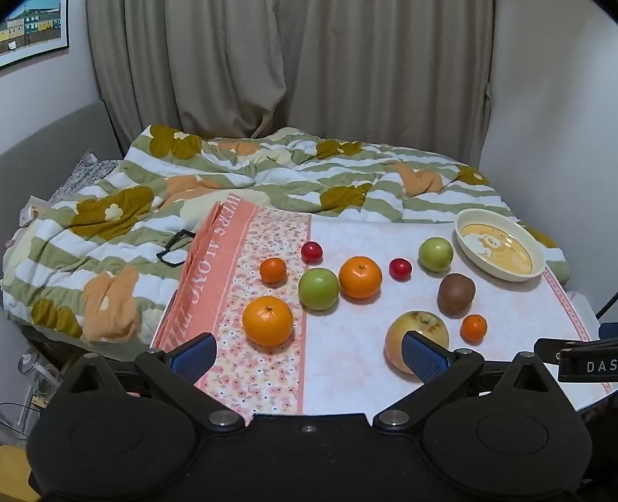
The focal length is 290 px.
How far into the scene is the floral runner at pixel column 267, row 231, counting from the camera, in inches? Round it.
19 inches
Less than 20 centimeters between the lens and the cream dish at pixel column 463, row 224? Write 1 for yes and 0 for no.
0
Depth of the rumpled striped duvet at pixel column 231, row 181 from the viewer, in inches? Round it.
39 inches
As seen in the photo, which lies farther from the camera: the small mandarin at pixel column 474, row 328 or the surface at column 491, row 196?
The surface at column 491, row 196
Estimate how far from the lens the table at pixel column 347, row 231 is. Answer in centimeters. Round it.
50 centimeters
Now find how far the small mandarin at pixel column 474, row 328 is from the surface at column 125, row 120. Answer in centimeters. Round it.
180 centimeters
